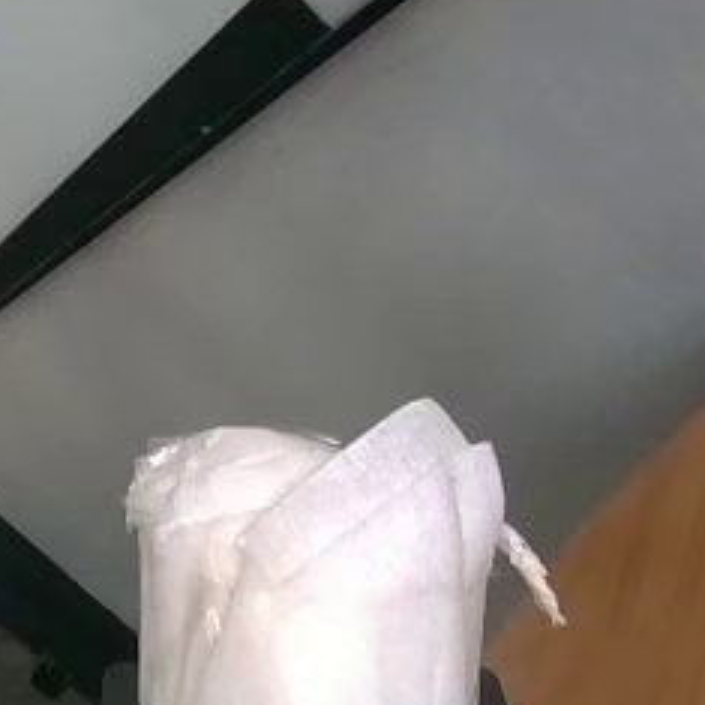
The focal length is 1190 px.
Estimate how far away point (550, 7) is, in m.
0.615
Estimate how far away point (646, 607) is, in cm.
52.0
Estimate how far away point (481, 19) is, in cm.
64.9
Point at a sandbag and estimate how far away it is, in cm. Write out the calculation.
Pixel: (313, 661)
Endpoints: (140, 681), (482, 661)
Span in pixels = sqrt((482 - 140)**2 + (681 - 661)**2) = 343 px
True span ~ 4.3 cm
Distance = focal length * true span / span in pixels = 1190 * 4.3 / 343 = 14.9 cm
